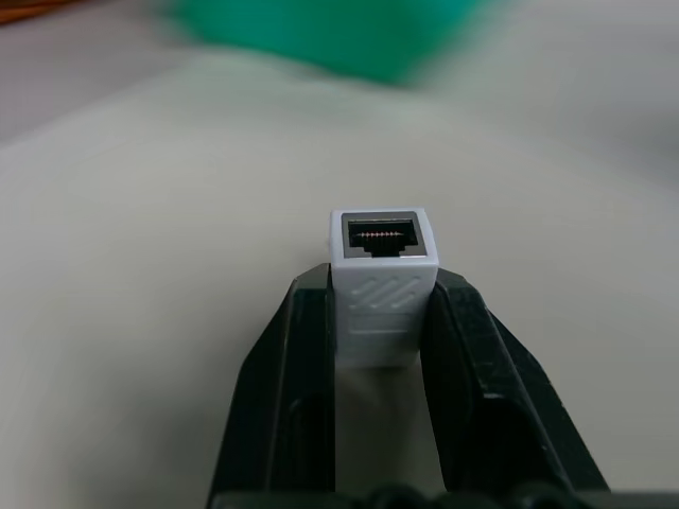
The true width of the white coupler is 1.9 centimeters.
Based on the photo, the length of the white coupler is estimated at 3.5 centimeters.
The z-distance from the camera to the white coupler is 7.8 centimeters.
